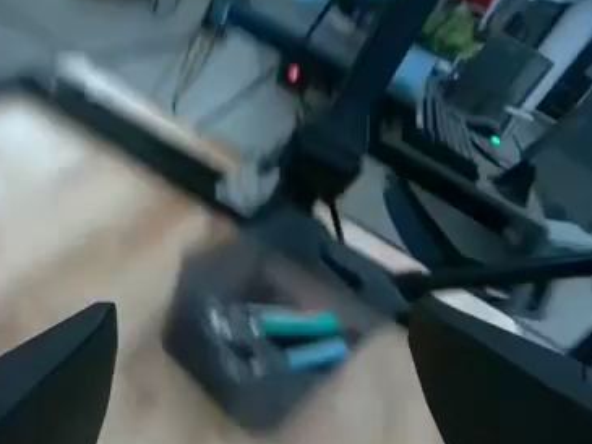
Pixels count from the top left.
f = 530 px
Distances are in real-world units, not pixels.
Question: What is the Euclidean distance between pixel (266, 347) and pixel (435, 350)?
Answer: 28.0 cm

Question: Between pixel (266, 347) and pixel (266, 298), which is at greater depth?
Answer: pixel (266, 298)

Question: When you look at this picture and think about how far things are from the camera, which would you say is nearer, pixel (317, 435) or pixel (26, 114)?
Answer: pixel (317, 435)

